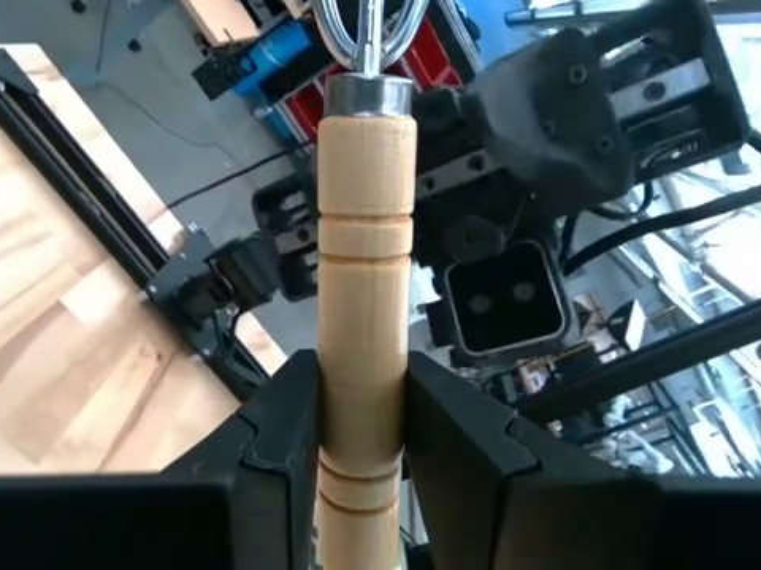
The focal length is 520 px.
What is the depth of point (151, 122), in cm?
275.3
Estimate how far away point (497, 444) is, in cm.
6.5
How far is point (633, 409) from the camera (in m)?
5.323
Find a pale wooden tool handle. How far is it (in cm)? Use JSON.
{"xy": [365, 143], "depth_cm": 8.7}
